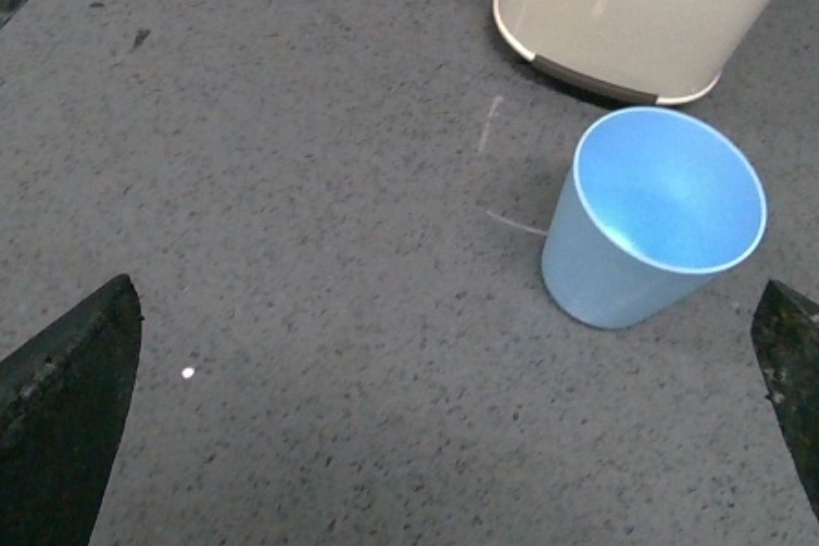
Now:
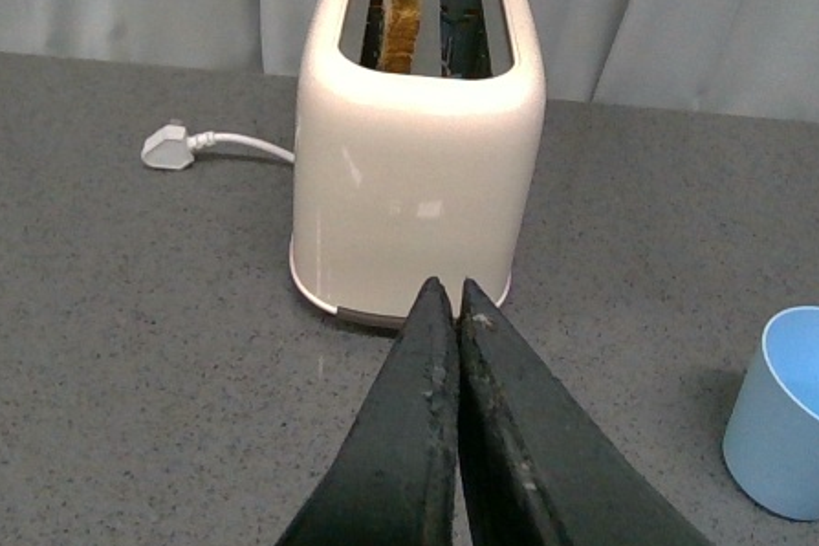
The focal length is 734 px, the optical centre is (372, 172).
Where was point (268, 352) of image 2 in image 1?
[455, 83]
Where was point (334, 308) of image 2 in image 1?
[531, 55]
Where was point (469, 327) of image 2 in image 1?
on the gripper
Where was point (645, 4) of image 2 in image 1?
out of view
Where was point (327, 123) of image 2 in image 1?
out of view
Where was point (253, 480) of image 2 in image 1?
[423, 193]
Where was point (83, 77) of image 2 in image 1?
out of view
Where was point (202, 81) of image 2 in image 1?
out of view
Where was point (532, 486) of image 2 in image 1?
on the gripper
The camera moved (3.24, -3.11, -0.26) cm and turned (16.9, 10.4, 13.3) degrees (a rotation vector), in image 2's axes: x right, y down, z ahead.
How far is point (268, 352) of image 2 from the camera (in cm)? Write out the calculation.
Same point in image 1: (455, 83)
Lens distortion: small
Without the rotation = (455, 83) rotated by (-16.9, -10.4, -13.3) degrees = (324, 299)
Shift in x = 324 − 268 = 56 px
Pixels from centre = 324 − 372 = -48 px
Depth = (focal length × move right − pixels from centre × move ahead) ÷ shift = (734 × 3.24 − (-48) × (-0.26)) ÷ 56 = (2378.16 − 12.48) ÷ 56 = 2365.68 ÷ 56 = 42.2 cm
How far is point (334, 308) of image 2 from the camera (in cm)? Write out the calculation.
Same point in image 1: (531, 55)
Lens distortion: small
Without the rotation = (531, 55) rotated by (-16.9, -10.4, -13.3) degrees = (390, 255)
Shift in x = 390 − 334 = 56 px
Pixels from centre = 390 − 372 = 18 px
Depth = (focal length × move right − pixels from centre × move ahead) ÷ shift = (734 × 3.24 − 18 × (-0.26)) ÷ 56 = (2378.16 − (-4.68)) ÷ 56 = 2382.84 ÷ 56 = 42.6 cm
